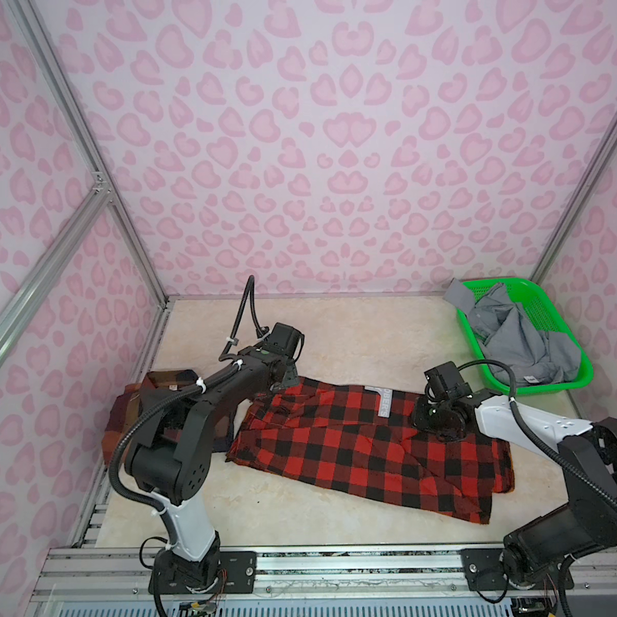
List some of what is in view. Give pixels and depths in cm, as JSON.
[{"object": "green plastic basket", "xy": [523, 292], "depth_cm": 113.4}, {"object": "grey shirt", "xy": [519, 353], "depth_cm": 103.8}]
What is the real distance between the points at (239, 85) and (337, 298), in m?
0.625
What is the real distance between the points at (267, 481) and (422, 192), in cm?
80.3
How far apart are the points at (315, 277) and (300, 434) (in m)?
0.514
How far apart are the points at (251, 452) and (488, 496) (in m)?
0.531
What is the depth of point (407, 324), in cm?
117.3
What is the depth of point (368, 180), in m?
0.982
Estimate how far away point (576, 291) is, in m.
1.054
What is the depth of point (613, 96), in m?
0.828
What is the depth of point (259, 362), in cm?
66.6
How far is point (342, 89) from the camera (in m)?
0.828
